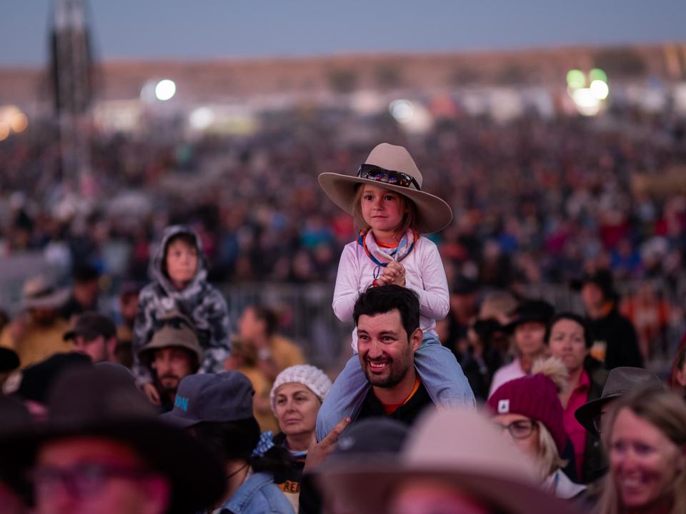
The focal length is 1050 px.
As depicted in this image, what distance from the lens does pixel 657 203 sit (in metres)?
24.9

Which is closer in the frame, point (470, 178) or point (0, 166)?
point (470, 178)

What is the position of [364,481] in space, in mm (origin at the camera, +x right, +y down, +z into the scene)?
(54, 580, 2714)

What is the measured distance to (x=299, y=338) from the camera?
54.1 feet

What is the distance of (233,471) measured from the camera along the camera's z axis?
459cm

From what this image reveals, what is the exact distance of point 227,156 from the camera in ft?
176

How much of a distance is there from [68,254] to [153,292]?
13313mm

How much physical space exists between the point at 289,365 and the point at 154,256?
2.41 meters

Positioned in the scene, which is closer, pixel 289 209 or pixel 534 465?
pixel 534 465

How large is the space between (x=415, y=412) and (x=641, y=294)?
34.9 feet

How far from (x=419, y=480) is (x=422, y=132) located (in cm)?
5503

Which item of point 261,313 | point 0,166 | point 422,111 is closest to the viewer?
point 261,313

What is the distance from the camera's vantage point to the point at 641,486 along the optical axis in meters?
3.57

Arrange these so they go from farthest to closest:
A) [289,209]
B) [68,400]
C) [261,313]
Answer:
1. [289,209]
2. [261,313]
3. [68,400]

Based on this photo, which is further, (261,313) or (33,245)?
(33,245)

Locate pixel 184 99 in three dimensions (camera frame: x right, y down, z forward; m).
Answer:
(-11.79, -11.68, 77.75)

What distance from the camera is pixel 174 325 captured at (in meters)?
7.11

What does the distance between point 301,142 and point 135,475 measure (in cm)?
5209

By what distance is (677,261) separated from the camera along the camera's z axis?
16652mm

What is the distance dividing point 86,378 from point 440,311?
8.14 feet

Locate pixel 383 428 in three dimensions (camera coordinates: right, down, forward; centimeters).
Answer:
(12, 51, 313)

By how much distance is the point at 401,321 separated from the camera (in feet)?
15.5

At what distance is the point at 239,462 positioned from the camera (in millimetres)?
4640
